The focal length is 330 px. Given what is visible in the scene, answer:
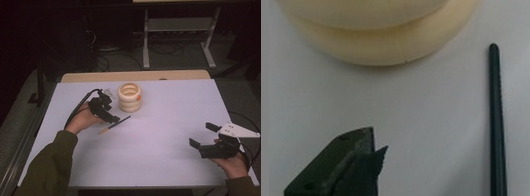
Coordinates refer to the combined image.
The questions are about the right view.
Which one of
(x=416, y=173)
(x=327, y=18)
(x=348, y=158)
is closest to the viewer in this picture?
(x=348, y=158)

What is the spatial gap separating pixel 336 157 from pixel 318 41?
89 millimetres

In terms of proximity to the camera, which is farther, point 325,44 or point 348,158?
point 325,44

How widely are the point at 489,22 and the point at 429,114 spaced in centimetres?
6.1

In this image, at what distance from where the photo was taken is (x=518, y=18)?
0.571ft

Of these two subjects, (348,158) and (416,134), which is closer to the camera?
(348,158)

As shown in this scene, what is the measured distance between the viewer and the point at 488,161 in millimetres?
153

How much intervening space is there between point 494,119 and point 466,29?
0.052 meters

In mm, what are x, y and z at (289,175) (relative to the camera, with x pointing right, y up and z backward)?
(-52, -37, -166)

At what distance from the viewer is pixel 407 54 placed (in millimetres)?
159

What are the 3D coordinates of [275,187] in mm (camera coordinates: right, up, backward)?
(-58, -43, -165)

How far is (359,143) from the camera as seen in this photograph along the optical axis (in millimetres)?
91

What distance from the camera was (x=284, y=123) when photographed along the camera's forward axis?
174 millimetres

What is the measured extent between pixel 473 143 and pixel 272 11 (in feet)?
0.424

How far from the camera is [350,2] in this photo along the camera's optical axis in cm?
12.2

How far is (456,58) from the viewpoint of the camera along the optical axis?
0.564ft

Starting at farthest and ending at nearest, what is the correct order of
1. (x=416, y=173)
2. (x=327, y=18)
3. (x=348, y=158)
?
(x=416, y=173)
(x=327, y=18)
(x=348, y=158)

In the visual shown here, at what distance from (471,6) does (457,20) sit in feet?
0.035

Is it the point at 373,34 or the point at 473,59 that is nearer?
the point at 373,34

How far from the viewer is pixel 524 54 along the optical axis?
0.167 m

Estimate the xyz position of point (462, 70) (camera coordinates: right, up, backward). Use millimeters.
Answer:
(33, 14, -169)

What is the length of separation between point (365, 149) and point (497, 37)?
0.360 ft

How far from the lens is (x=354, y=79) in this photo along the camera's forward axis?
176 millimetres
